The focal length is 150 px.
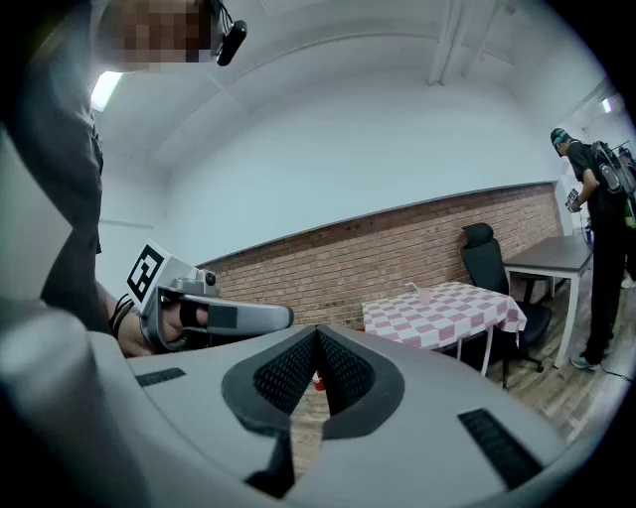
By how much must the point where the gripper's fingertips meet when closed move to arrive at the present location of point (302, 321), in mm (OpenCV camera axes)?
(-125, 585, 1191)

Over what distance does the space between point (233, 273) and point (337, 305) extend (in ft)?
3.725

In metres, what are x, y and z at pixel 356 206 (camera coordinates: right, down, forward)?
(0.290, -0.338, 1.069)

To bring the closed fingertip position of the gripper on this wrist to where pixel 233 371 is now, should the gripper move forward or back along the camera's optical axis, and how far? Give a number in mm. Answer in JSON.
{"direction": "back", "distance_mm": 62}

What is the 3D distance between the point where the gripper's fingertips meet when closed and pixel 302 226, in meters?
1.092

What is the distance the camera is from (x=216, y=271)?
1.562 metres

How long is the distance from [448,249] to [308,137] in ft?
5.093

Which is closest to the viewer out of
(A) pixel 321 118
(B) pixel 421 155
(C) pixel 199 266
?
(B) pixel 421 155

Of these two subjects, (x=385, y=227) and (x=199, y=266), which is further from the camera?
(x=199, y=266)

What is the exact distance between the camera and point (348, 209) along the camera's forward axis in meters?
1.082

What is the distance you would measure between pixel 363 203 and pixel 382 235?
307mm

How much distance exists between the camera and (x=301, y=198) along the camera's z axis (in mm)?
1166

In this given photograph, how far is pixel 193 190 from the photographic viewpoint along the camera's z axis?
1.512 m

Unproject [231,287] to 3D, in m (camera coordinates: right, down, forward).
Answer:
(-0.947, 0.386, 1.504)

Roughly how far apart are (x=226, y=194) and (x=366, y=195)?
1.353m

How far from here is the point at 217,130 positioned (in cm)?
144.8

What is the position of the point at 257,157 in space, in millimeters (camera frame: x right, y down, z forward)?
(-580, -935, 1275)

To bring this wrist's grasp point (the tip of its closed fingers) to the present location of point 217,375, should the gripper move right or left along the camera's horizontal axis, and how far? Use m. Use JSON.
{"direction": "left", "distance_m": 0.029}

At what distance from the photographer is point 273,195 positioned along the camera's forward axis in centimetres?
122.4

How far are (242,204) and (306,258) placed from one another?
79.0cm

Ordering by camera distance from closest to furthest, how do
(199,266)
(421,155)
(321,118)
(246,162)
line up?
1. (421,155)
2. (321,118)
3. (246,162)
4. (199,266)

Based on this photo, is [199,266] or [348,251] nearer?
[348,251]

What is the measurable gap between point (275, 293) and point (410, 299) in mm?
1143

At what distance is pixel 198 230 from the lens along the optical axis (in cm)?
145.9

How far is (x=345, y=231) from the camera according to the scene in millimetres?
1229

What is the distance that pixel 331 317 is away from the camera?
1237 millimetres
